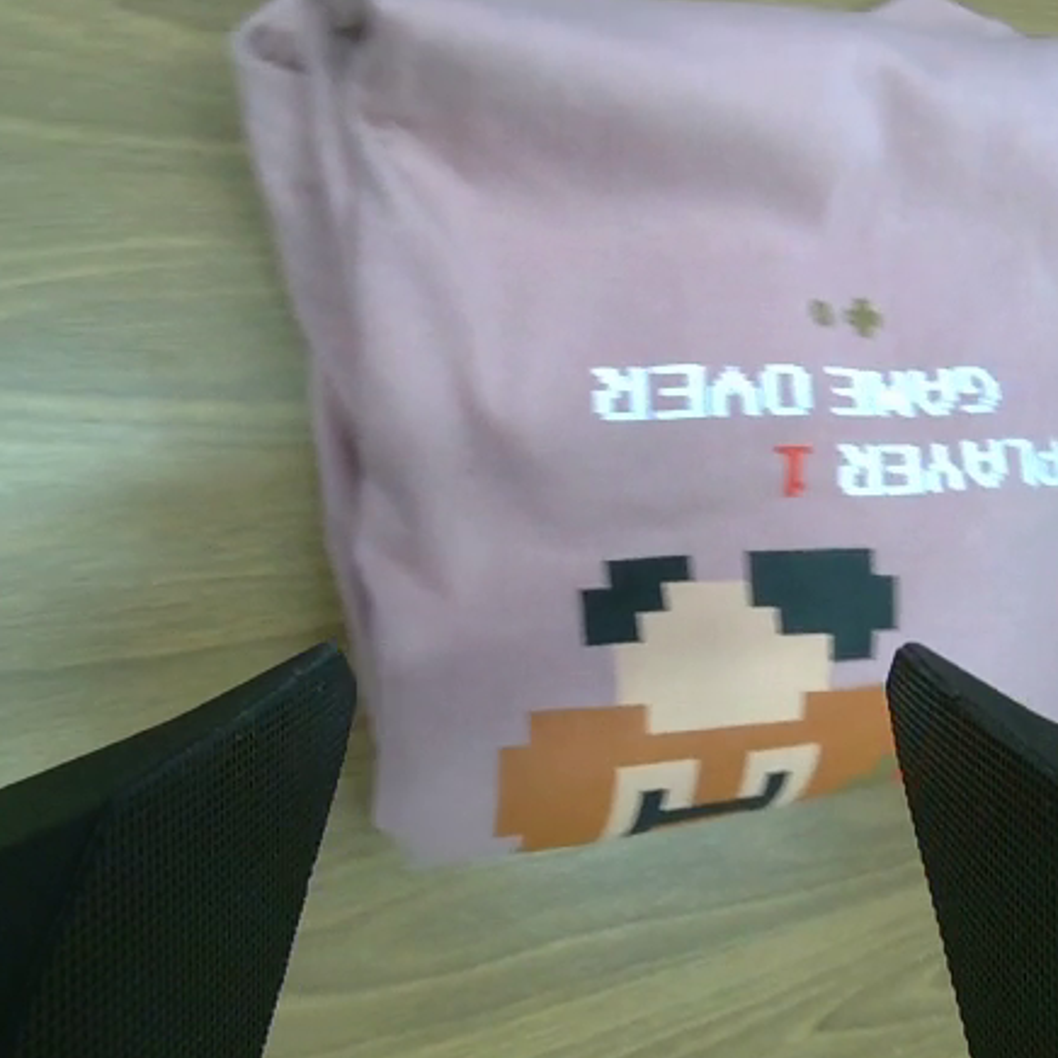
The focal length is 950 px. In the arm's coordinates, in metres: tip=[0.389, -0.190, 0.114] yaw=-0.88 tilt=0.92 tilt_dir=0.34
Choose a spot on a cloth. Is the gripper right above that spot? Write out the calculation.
Cloth: pixel (741, 331)
Spot straight below the gripper: (500, 625)
Error right in the picture ≈ 0.062 m
Error up in the picture ≈ 0.070 m
Picture right, in the arm's axes = (cos(yaw), sin(yaw)) = (cos(-0.88), sin(-0.88)) = (0.637, -0.771)
Picture up, in the arm's axes = (-sin(yaw), cos(yaw)) = (0.771, 0.637)
Move = error right × picture right + error up × picture up = 0.062 × (0.637, -0.771) + 0.070 × (0.771, 0.637) = (0.093, -0.003) m
Goal = tip + move = (0.389, -0.190) + (0.093, -0.003) = (0.482, -0.193) m
Length of the move = √(0.093² + (-0.003)²) = 0.093 m
Lined up (within 0.02 m)? 0.093 ≥ 0.02, so no
